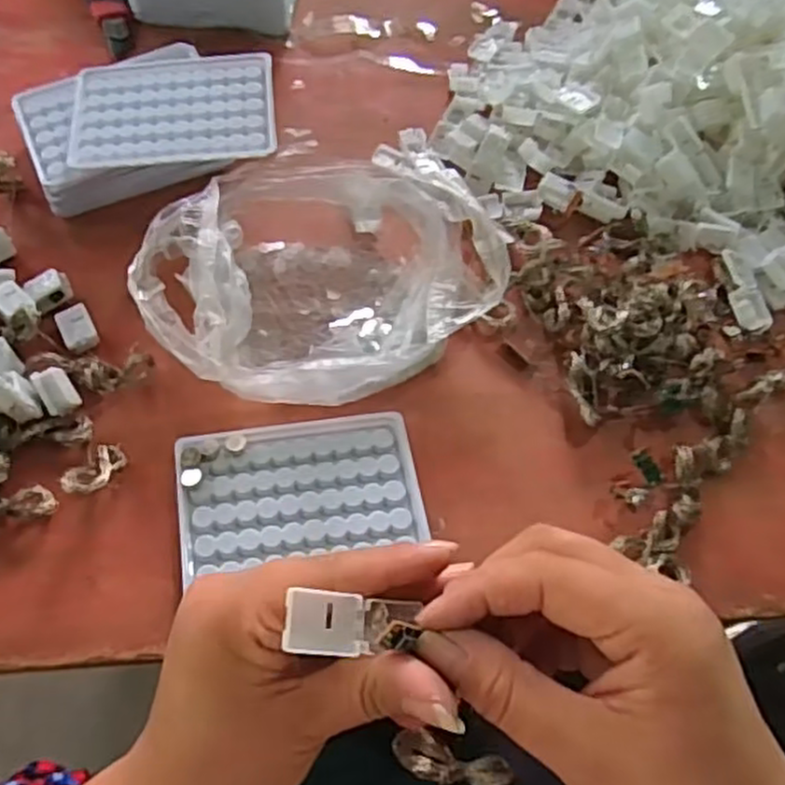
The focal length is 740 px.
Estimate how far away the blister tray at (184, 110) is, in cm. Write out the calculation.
Edges: (72, 118), (274, 105)
Real size ~ 13.4 cm
Size in pixels = sqrt((274 - 72)**2 + (118 - 105)**2) = 202 px
Distance from the camera = focal length * real size / size in pixels = 740 * 13.4 / 202 = 49.1 cm
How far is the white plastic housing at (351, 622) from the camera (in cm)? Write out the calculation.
Edges: (285, 619), (420, 633)
Real size ~ 4.4 cm
Size in pixels = sqrt((420 - 285)**2 + (633 - 619)**2) = 136 px
Distance from the camera = focal length * real size / size in pixels = 740 * 4.4 / 136 = 23.9 cm
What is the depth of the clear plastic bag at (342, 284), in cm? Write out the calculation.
Edges: (126, 284), (508, 284)
Real size ~ 23.6 cm
Size in pixels = 508 - 126 = 382 px
Distance from the camera = focal length * real size / size in pixels = 740 * 23.6 / 382 = 45.7 cm
